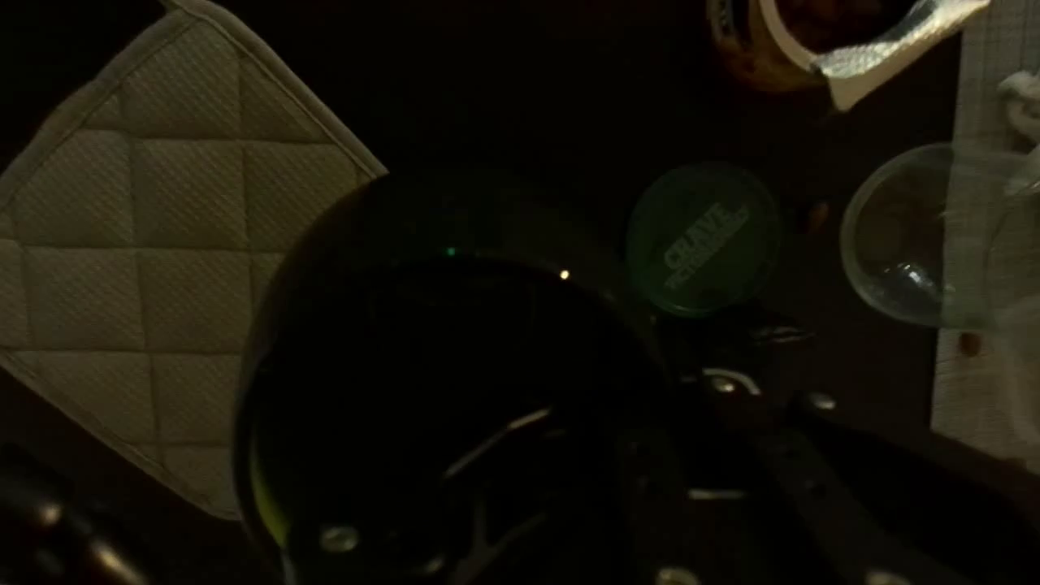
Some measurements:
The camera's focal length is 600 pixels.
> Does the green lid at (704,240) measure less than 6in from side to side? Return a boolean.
True
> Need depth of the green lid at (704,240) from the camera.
0.334m
